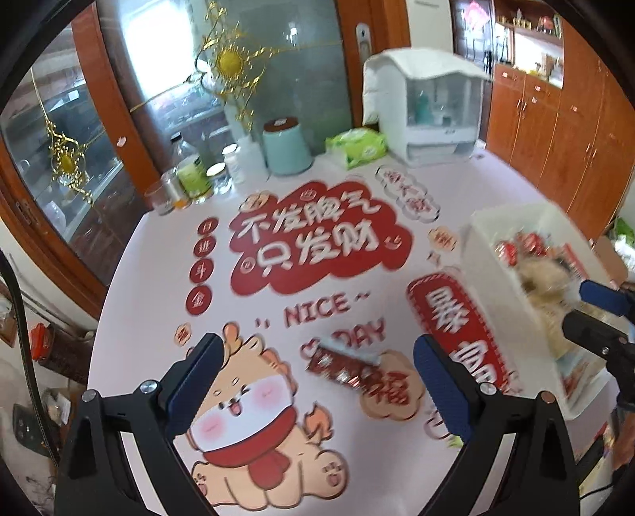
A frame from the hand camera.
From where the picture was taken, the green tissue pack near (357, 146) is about 511 mm away.
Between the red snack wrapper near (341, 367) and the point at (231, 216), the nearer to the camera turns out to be the red snack wrapper near (341, 367).
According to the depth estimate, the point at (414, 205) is 431 mm from the camera.
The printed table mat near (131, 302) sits 391 mm from the camera.
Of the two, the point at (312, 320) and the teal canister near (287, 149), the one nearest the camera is the point at (312, 320).
